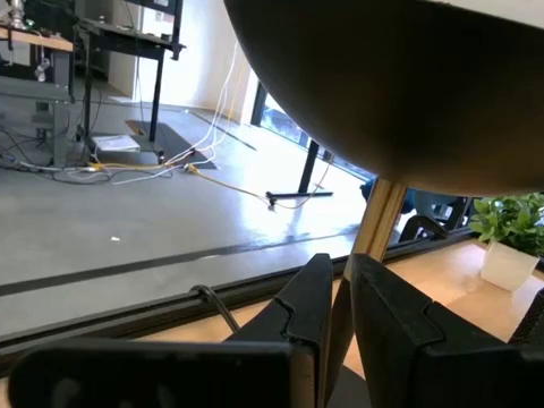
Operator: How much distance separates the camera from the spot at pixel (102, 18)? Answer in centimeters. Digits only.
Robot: 296.9
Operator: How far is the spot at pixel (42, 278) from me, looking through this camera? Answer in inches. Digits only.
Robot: 66.0
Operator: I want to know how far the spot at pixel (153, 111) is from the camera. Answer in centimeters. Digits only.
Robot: 349.4
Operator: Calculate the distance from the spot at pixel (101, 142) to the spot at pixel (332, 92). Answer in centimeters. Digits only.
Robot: 334.7
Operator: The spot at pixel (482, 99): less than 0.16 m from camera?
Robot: yes
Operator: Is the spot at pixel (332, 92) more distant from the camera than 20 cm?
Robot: no
